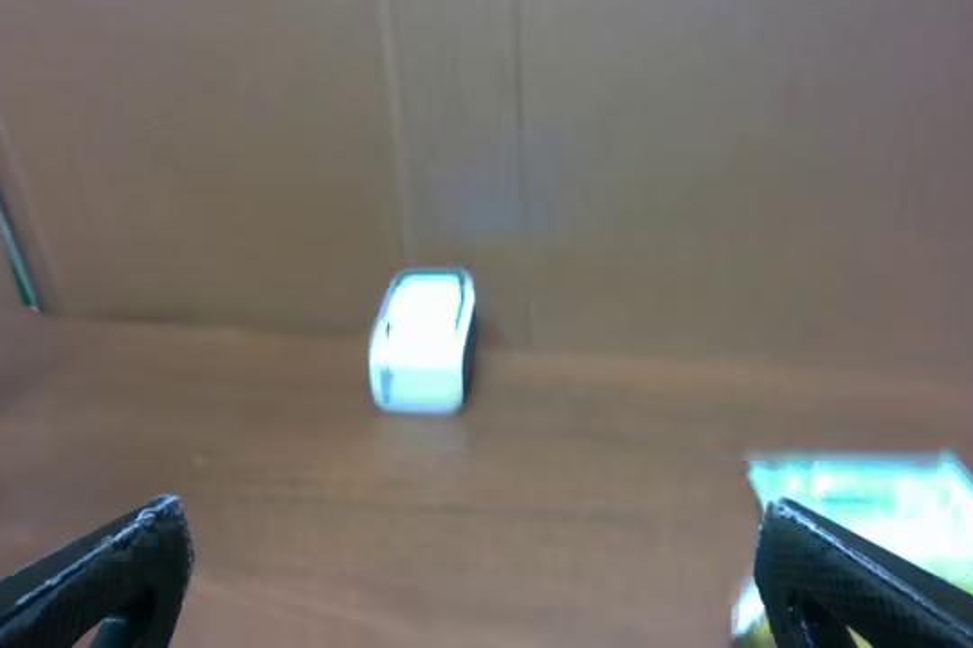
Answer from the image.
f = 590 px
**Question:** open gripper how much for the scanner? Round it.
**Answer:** ~10 cm

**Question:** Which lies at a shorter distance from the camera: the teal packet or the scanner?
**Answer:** the teal packet

